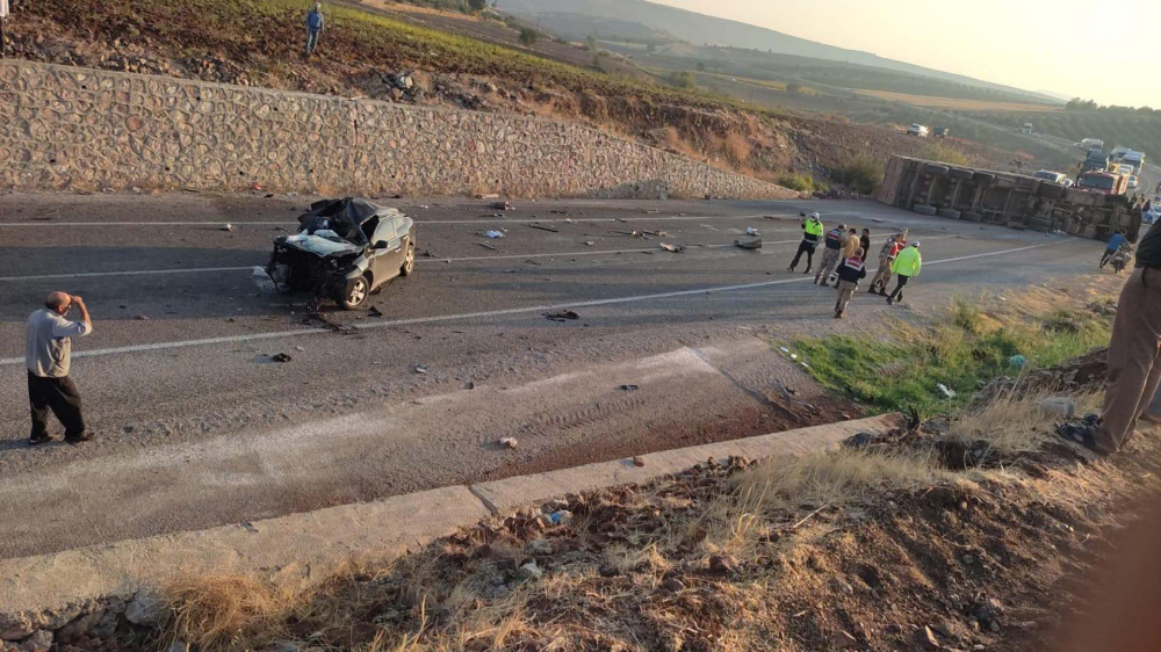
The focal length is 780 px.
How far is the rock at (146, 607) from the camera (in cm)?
512.1
